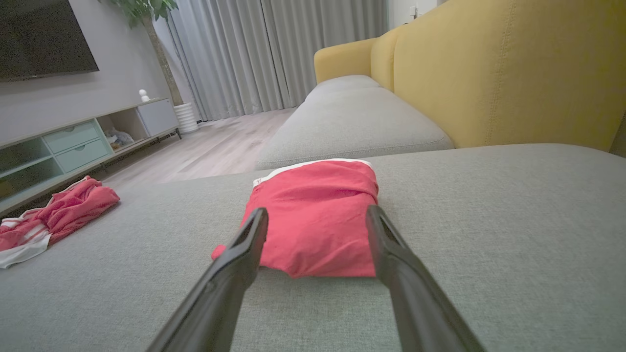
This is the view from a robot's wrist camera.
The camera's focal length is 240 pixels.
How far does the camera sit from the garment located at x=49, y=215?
roughly 39.3 centimeters
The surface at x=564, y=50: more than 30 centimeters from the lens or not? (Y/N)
Y
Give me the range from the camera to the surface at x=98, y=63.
roughly 231.2 centimeters
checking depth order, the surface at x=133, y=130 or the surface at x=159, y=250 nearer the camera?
the surface at x=159, y=250
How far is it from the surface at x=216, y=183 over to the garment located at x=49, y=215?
roughly 28.1 centimeters
